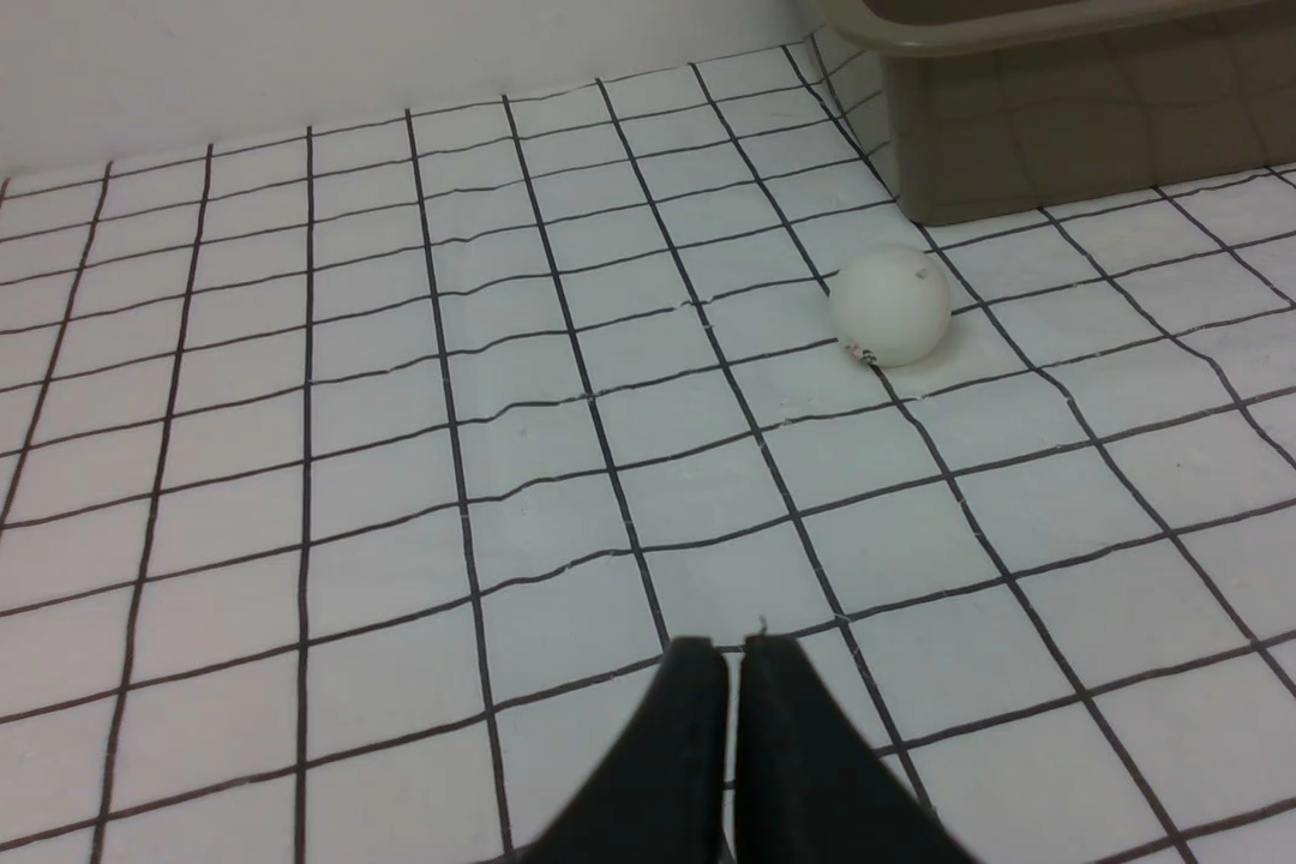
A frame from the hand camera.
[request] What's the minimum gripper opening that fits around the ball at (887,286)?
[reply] My estimate is 3.8 centimetres.
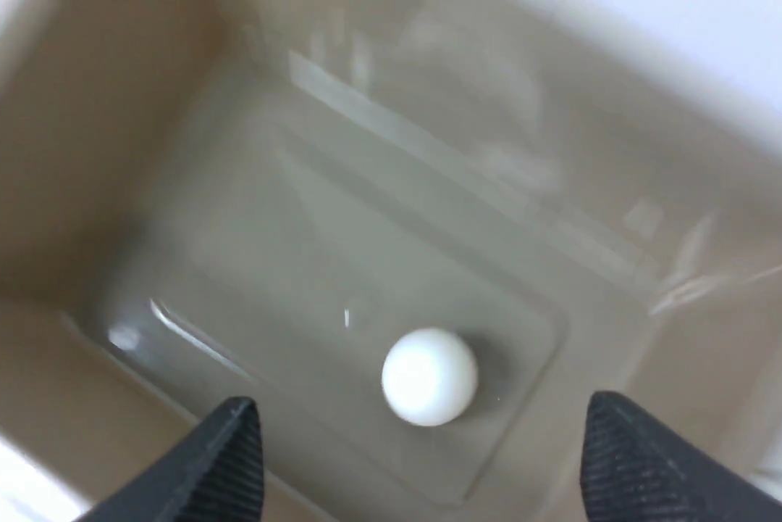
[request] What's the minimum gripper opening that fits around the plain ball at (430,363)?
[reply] My estimate is 3.6 centimetres.
